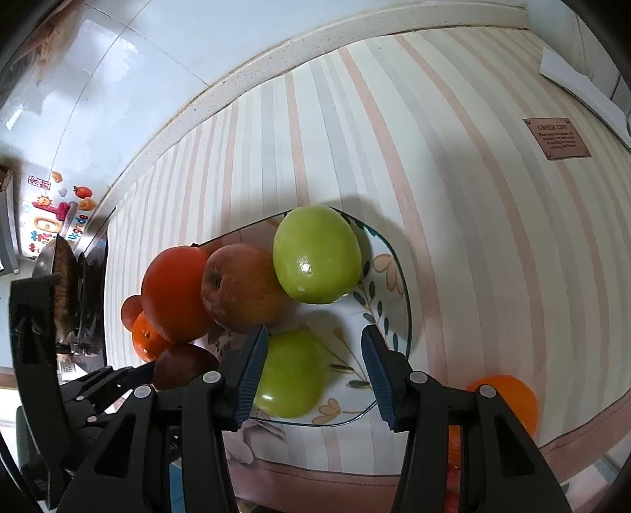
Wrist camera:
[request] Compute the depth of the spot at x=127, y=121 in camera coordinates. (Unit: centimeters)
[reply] 27.5
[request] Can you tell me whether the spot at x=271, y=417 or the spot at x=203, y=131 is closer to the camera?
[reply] spot at x=271, y=417
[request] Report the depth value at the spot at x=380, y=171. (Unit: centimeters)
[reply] 18.3
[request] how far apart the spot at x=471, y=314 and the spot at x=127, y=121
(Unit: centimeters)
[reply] 53.6
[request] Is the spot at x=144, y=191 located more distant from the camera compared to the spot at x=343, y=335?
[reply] yes
